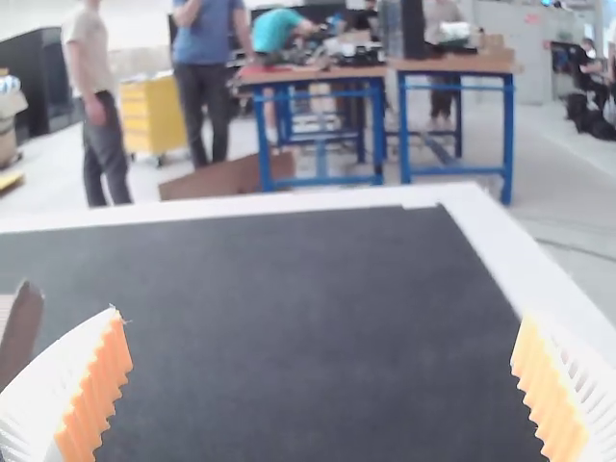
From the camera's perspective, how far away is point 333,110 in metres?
5.05

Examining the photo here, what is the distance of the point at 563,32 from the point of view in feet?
21.34

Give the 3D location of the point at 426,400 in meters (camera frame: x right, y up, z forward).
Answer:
(0.104, -0.148, 0.466)

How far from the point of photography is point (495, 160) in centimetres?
421.1

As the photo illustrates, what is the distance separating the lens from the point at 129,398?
48.7cm

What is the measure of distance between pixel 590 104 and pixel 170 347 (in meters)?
6.91

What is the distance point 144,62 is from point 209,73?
3684 millimetres

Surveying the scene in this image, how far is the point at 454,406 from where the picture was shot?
1.490ft

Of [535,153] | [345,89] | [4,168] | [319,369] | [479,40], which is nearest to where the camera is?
[319,369]

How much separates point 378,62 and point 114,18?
5.03 metres

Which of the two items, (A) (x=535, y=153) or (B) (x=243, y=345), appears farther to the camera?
(A) (x=535, y=153)

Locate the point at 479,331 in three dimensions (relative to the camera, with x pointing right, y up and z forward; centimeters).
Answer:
(18.7, -10.1, 57.1)

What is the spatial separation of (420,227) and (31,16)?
26.070 feet

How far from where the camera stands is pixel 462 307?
0.63 metres

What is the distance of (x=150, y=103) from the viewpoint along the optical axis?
4547 millimetres

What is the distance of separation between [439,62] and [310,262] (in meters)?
2.53

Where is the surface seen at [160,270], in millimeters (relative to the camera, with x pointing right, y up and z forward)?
(-238, -44, 786)

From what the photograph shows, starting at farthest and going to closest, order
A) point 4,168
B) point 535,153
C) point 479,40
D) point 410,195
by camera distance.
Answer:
point 4,168, point 535,153, point 479,40, point 410,195

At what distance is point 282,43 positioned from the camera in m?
3.45

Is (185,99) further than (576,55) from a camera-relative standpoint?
No

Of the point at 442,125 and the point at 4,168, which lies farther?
the point at 4,168

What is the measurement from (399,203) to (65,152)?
6.33 meters

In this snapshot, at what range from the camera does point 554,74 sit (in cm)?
706.3
